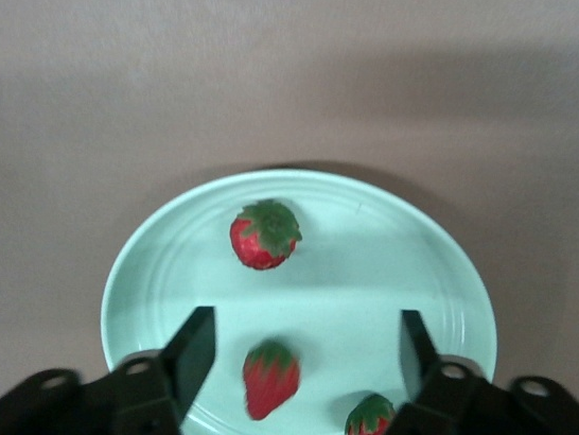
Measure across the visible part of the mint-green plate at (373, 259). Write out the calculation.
Physical span ≈ 18.7 cm
Edge pixels: (103, 302), (489, 302)
Apparent span = 489 - 103 = 386 px
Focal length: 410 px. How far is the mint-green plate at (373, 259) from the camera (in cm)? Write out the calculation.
Distance from the camera = focal length * physical span / apparent span = 410 * 18.7 / 386 = 19.9 cm
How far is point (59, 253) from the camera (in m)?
0.225
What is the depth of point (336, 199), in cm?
19.8
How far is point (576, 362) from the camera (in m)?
0.232
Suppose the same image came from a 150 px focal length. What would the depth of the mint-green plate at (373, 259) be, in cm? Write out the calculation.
Distance from the camera = focal length * physical span / apparent span = 150 * 18.7 / 386 = 7.3 cm
